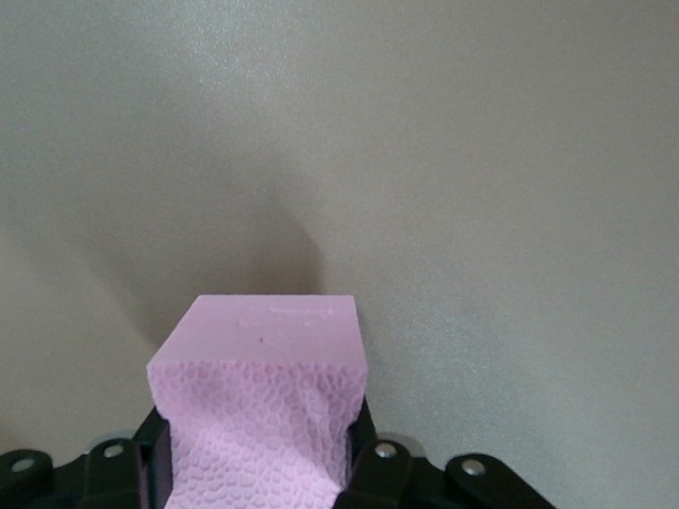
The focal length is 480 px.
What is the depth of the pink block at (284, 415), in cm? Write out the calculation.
True size: about 5.4 cm
Edge pixels: (164, 415), (356, 415)
Size in the image = 356 - 164 = 192 px
Distance from the camera = focal length * true size / size in the image = 480 * 5.4 / 192 = 13.5 cm
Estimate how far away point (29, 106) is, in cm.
20.2
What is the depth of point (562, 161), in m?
0.202
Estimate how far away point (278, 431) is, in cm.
13.0
